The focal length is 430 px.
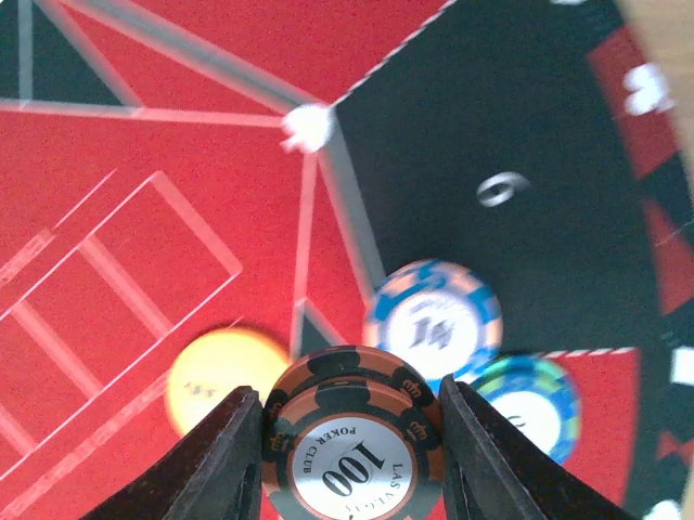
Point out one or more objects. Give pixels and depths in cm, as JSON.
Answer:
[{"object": "teal chip", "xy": [528, 402], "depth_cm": 14.2}, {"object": "orange-and-black chip", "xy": [355, 449], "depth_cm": 8.8}, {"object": "orange disc", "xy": [219, 381], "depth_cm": 15.0}, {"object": "blue chip", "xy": [434, 319], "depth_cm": 13.0}, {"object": "round red-and-black mat", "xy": [164, 130], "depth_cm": 14.5}]

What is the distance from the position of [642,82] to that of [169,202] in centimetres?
16.1

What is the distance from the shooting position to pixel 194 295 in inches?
5.97

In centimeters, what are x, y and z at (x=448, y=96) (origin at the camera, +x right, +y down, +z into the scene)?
(3.3, -5.4, 13.8)

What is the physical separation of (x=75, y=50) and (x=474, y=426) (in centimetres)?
16.9

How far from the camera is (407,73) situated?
138 mm

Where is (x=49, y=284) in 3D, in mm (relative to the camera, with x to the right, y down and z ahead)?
(-110, 8, 155)

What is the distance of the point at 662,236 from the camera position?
5.46 inches

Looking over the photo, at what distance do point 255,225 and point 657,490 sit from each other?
0.17 m

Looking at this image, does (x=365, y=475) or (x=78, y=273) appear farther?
(x=78, y=273)

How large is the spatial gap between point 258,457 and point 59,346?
0.11 m

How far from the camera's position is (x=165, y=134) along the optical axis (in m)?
0.14

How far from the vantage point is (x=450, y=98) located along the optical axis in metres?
0.14

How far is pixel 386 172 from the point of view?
0.466ft

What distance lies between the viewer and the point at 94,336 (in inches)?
6.14

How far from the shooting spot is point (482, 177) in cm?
14.0

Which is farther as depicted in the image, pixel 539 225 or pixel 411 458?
pixel 539 225
